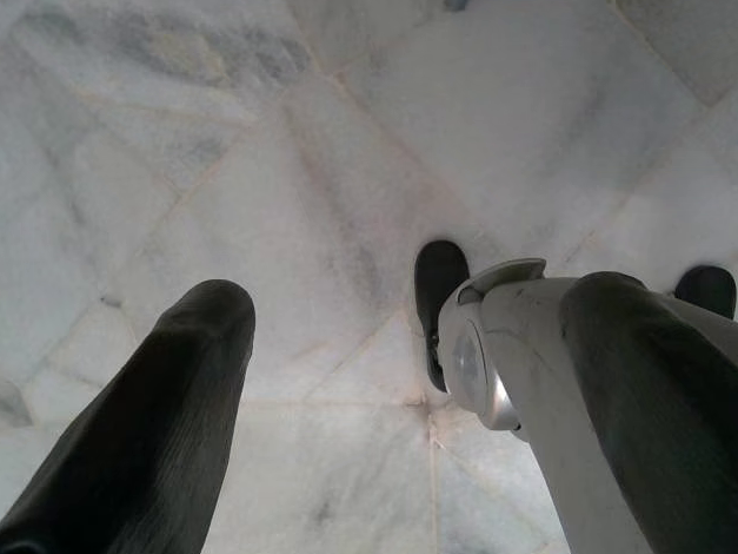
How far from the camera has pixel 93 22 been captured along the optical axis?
0.585 meters

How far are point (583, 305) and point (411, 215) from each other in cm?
49.7

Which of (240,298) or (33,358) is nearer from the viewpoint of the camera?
(240,298)

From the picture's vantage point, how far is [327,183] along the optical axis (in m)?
0.587

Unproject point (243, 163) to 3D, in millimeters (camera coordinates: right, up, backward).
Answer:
(-154, 139, -591)

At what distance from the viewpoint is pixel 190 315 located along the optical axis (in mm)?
83

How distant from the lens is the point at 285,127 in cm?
58.2

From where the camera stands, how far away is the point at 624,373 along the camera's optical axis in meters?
0.077

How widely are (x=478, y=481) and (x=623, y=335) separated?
60.3 cm

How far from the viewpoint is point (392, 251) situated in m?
0.592

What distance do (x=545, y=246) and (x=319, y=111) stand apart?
318 mm

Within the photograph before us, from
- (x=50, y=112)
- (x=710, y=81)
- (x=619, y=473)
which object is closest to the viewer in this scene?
(x=619, y=473)

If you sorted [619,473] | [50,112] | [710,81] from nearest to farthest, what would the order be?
[619,473]
[710,81]
[50,112]

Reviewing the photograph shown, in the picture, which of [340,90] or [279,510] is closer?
[340,90]

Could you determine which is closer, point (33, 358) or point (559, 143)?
point (559, 143)

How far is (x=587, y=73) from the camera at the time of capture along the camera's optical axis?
0.553 meters

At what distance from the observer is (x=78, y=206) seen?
611mm

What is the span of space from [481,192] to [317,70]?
245mm

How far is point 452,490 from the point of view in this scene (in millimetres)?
621

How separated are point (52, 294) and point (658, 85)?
791 mm

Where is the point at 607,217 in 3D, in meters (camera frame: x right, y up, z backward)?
(0.287, 0.071, -0.571)

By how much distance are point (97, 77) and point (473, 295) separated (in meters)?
0.545

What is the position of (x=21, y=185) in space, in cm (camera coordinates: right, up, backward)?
(-44.2, 11.6, -61.3)
